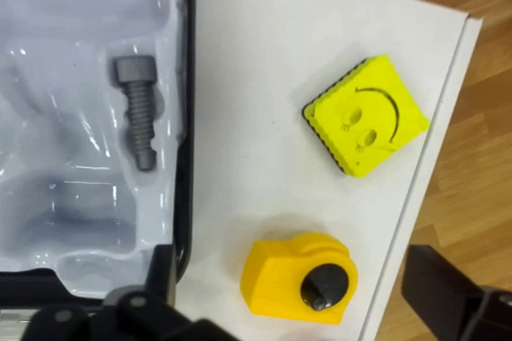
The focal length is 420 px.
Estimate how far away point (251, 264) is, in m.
0.26
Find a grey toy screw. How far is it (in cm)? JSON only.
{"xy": [134, 68], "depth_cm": 19.6}
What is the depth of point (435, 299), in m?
0.14
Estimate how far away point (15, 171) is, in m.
0.21
